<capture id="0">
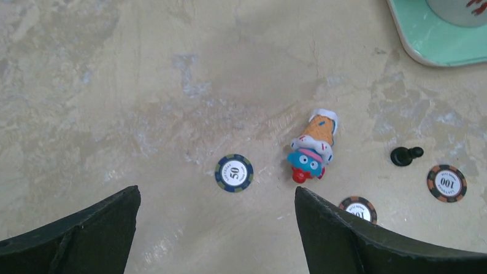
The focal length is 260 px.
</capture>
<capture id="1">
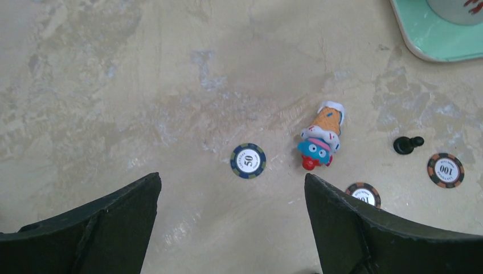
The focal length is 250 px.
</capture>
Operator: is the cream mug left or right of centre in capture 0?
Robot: right
